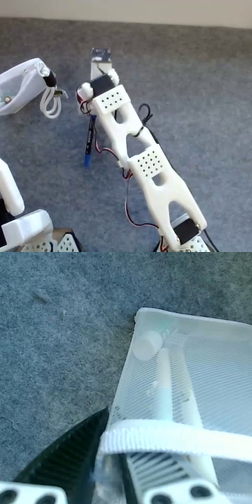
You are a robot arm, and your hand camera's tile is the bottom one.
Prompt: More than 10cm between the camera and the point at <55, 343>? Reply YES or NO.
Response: YES.

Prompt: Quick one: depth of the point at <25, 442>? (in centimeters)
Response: About 26.0cm.

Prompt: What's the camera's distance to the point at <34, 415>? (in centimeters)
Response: Roughly 26.1cm from the viewpoint.

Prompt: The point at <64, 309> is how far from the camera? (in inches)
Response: 10.3in.

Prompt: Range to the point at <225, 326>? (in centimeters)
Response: I'd estimate 29.4cm.

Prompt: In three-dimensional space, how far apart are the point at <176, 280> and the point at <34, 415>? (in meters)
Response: Roughly 0.218m in a straight line.

